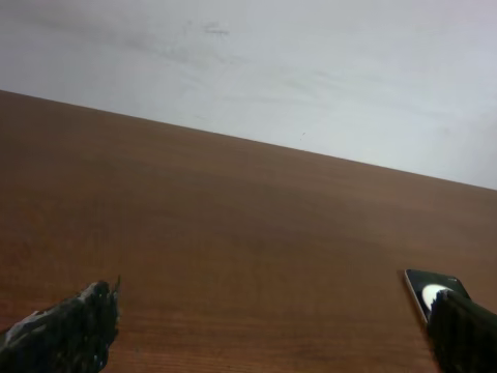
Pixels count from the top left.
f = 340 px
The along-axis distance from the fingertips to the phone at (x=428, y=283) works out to 22.9 cm.
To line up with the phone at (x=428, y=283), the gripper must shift right.
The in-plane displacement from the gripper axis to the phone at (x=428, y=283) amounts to 17.1 cm right and 19.9 cm down.
